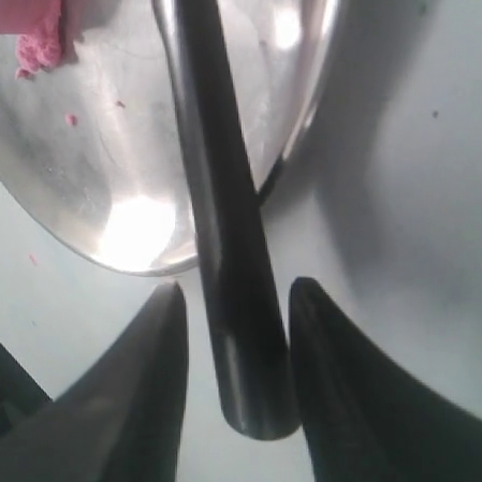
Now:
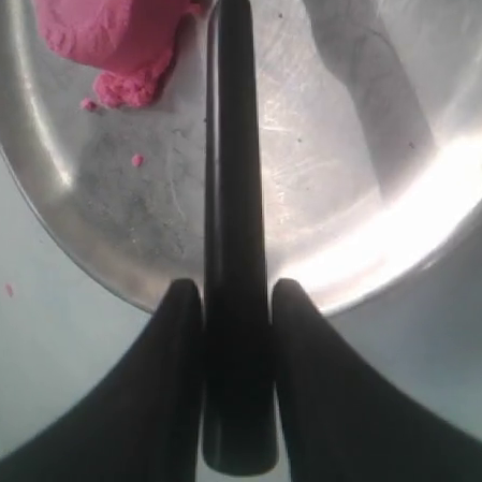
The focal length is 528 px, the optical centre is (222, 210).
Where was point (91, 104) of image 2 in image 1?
[24, 72]
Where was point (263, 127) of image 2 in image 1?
[147, 57]
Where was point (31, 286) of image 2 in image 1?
[43, 255]
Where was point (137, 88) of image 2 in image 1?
[41, 46]
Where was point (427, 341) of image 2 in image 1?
[333, 255]
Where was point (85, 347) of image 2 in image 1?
[92, 304]
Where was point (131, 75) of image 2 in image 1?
[31, 34]
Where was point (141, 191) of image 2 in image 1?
[81, 149]
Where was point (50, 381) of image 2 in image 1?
[80, 338]
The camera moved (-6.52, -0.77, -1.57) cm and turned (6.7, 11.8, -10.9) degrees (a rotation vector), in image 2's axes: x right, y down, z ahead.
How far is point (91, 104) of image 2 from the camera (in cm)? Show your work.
Same point in image 1: (24, 72)
Lens distortion: small
With the camera's turn undone = (24, 72) rotated by (-6.7, -11.8, 10.9) degrees = (-76, 78)
Shift in x = -76 - 91 = -167 px
Pixels from centre = -76 - 222 = -298 px
Depth = (focal length · move right - pixels from centre · move ahead) / shift = (528 · (-6.52) - (-298) · (-1.57)) / (-167) = (-3442.56 - 467.86) / (-167) = -3910.42 / (-167) = 23.4 cm
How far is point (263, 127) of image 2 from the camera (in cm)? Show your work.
Same point in image 1: (147, 57)
Lens distortion: small
With the camera's turn undone = (147, 57) rotated by (-6.7, -11.8, 10.9) degrees = (61, 95)
Shift in x = 61 - 263 = -202 px
Pixels from centre = 61 - 222 = -161 px
Depth = (focal length · move right - pixels from centre · move ahead) / shift = (528 · (-6.52) - (-161) · (-1.57)) / (-202) = (-3442.56 - 252.77) / (-202) = -3695.33 / (-202) = 18.3 cm
